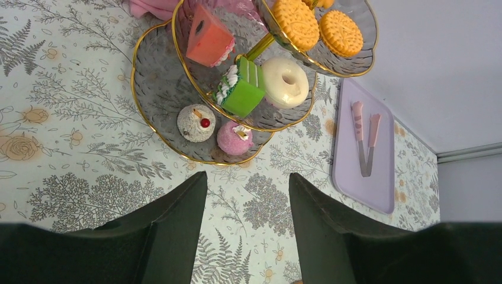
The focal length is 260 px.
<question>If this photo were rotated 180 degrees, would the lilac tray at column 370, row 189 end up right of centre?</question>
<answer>No</answer>
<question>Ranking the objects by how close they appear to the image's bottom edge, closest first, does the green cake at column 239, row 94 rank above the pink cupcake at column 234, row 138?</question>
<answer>No</answer>
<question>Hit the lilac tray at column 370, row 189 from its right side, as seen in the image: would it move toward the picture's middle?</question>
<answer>Yes</answer>
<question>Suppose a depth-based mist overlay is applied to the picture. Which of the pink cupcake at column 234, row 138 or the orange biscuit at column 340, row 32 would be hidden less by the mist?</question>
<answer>The orange biscuit</answer>
